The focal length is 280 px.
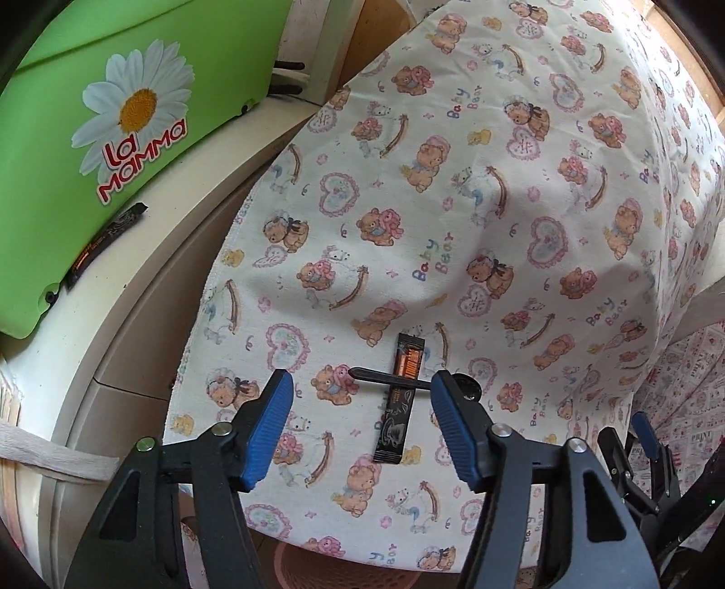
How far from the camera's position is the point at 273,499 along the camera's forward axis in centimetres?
14.8

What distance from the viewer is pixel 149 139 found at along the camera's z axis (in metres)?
0.15

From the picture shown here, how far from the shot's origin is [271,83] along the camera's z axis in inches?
10.93

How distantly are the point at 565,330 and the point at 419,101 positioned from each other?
0.23 meters

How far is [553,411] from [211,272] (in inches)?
14.25

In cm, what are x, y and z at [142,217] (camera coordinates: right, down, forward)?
(-18.8, -7.4, 17.8)

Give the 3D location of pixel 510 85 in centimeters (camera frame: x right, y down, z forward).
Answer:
(11.5, -16.7, 14.1)

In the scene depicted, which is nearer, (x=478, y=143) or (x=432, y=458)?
(x=478, y=143)

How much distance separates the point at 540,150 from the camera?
0.15m

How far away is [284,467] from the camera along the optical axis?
0.526ft

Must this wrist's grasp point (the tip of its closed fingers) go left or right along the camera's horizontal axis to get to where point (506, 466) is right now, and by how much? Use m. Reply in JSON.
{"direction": "right", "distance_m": 0.037}

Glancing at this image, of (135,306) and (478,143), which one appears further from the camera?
(135,306)

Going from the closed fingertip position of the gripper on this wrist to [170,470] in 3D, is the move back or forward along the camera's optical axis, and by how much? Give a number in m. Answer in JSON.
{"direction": "back", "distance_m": 0.077}

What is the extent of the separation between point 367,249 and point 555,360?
0.20 metres

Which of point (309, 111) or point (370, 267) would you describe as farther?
point (309, 111)

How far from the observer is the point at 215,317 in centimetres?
17.5

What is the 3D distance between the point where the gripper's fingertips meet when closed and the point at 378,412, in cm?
8.0

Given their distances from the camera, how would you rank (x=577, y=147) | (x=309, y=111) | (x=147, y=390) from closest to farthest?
(x=577, y=147) < (x=147, y=390) < (x=309, y=111)

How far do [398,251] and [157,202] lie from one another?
0.704 feet

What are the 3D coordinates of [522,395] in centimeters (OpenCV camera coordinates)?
(16.1, 9.3, 23.3)

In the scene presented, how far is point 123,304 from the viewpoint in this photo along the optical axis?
158 millimetres

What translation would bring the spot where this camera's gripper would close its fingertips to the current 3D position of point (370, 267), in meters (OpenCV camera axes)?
(0.007, -0.059, 0.060)

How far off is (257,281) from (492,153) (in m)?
0.19

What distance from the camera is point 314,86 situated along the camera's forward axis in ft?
0.91

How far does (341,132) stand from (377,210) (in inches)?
3.04

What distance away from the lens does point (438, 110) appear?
6.82 inches

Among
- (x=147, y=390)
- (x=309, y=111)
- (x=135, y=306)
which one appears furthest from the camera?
(x=309, y=111)
